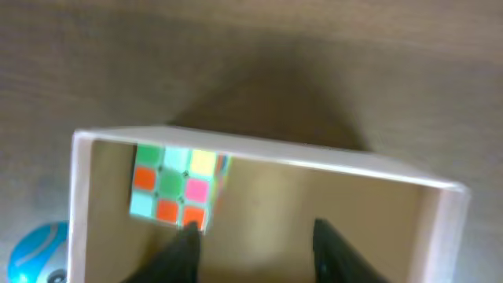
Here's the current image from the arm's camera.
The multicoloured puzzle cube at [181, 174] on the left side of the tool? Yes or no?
yes
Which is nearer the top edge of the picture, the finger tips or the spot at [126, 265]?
The finger tips are nearer the top of the picture than the spot at [126, 265].
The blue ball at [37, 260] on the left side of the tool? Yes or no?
yes
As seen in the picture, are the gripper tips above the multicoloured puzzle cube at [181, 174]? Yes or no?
No.
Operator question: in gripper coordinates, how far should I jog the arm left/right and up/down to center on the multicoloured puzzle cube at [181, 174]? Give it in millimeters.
Shift 46 mm left and 21 mm down.
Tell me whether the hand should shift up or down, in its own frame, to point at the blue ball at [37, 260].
The gripper should go down.
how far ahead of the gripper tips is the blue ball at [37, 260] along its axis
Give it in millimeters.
Estimated 67 mm.
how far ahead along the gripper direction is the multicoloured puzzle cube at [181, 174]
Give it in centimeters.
7.5 cm from the fingertips.
